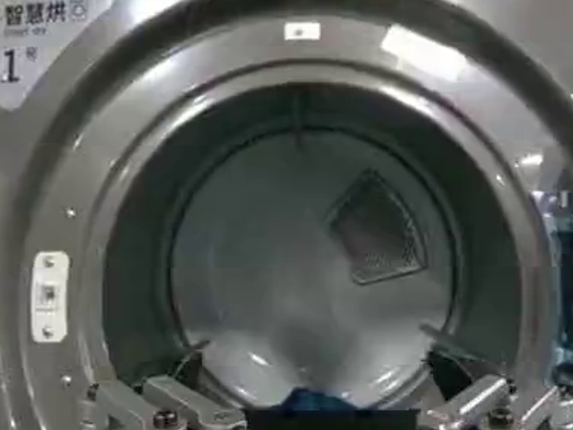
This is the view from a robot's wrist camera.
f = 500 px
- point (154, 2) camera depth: 16.6cm
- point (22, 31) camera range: 17.1cm
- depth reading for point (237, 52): 17.1cm
